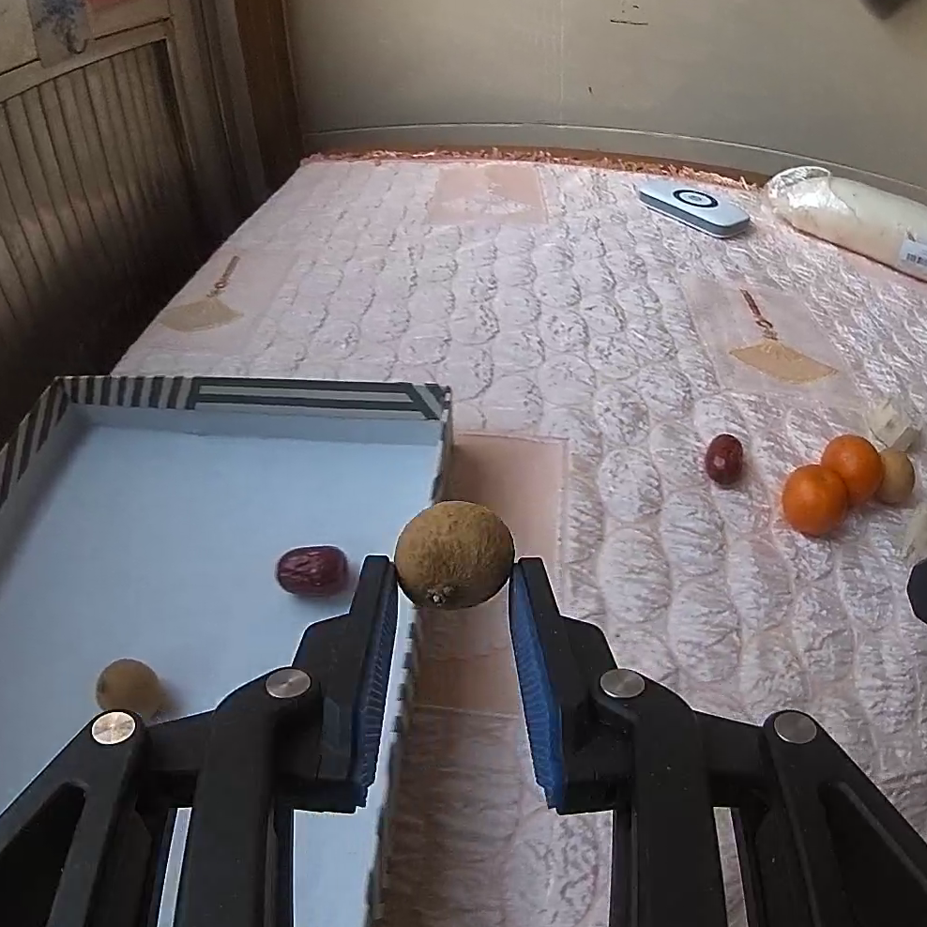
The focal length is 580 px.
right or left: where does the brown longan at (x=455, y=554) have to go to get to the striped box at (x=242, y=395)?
left
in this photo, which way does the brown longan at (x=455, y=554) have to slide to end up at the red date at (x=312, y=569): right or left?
left
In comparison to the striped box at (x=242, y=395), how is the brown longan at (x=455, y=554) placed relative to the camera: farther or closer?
closer
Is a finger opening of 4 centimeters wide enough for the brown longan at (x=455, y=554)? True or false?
true
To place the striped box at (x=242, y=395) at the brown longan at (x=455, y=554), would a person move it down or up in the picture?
down
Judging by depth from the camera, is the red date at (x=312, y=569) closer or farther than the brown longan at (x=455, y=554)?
farther
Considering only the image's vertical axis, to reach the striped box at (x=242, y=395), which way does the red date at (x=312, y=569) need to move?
up
